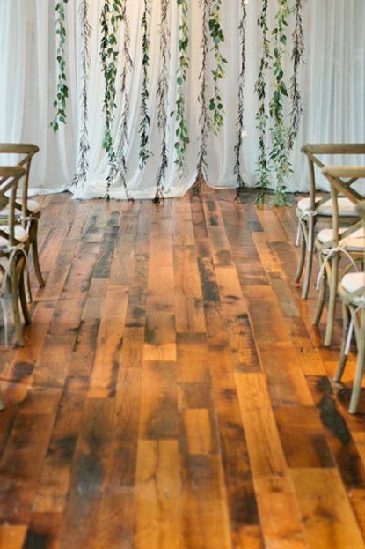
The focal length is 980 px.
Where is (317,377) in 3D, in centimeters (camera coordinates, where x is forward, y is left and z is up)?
(430, -58, -45)

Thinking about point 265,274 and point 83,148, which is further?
point 83,148

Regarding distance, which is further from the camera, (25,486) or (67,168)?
(67,168)

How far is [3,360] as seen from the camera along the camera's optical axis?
14.7 feet

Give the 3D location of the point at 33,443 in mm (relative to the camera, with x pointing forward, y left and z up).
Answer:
(3656, 547, -620)

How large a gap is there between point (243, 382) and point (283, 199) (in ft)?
12.5

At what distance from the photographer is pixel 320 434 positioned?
147 inches

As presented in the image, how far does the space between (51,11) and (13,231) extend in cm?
407

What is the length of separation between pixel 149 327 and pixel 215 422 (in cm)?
119

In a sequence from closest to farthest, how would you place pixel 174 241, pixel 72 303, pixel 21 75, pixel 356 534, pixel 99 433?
pixel 356 534
pixel 99 433
pixel 72 303
pixel 174 241
pixel 21 75

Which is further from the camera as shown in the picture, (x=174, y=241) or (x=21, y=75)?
(x=21, y=75)

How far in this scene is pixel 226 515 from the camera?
124 inches

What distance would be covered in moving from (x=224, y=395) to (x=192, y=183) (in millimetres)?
4374

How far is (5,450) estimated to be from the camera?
3594 millimetres

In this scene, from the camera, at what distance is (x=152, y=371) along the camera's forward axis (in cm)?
437

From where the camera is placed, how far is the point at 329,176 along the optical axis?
4.35 metres

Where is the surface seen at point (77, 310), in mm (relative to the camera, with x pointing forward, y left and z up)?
(5211, 552, -190)

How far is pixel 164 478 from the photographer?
134 inches

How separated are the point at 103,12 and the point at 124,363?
3.97 meters

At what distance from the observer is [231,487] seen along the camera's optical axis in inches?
131

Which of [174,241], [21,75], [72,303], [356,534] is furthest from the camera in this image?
[21,75]

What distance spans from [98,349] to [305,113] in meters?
4.27

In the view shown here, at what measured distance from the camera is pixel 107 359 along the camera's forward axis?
4512 millimetres
